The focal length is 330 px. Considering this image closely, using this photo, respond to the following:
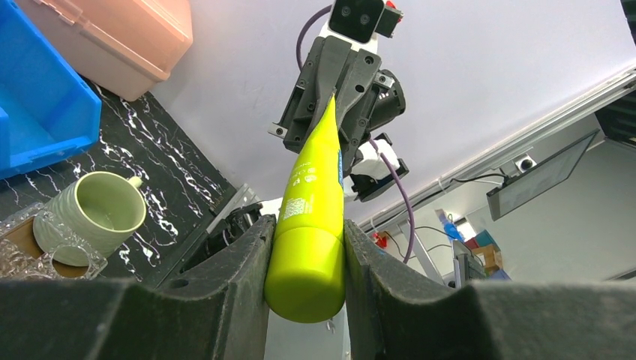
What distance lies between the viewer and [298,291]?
10.8 centimetres

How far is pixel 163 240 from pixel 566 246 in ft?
11.008

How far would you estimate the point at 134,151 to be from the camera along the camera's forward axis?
0.651 meters

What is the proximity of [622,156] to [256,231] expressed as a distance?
432.7cm

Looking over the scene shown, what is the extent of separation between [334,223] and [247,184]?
830mm

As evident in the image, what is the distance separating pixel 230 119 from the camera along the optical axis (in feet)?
2.800

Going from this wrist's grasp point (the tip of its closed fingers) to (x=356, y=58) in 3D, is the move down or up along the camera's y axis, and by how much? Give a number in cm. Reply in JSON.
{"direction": "up", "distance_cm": 12.1}

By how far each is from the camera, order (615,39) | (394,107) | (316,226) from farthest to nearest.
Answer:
(615,39) → (394,107) → (316,226)

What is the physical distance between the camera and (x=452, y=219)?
12.524ft

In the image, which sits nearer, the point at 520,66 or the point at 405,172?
the point at 405,172

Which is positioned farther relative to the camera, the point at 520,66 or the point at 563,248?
the point at 563,248

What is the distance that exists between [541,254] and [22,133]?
3.540 meters

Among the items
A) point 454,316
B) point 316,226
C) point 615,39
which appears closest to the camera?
point 454,316

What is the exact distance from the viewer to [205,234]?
2.290 ft

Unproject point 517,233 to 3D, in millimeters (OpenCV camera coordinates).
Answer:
(2046, 503, 3206)

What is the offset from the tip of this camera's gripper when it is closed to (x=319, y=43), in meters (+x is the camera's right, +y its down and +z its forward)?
(0.008, -0.139, 0.132)

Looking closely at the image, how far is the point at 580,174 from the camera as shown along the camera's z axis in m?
3.283

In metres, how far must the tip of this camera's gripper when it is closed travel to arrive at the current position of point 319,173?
0.023

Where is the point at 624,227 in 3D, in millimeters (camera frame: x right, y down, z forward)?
(2546, 362, 2612)

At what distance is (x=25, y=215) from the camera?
1.063 ft

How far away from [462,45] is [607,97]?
34.1 centimetres

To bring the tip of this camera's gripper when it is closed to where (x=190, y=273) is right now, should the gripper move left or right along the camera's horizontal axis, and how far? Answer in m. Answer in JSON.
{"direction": "left", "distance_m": 0.028}

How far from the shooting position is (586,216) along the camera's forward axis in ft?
9.487

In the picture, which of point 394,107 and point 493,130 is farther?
point 493,130

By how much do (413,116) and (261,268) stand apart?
0.753 metres

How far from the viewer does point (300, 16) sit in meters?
0.740

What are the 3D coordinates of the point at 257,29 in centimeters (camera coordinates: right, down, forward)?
(-12.8, -36.2, 76.0)
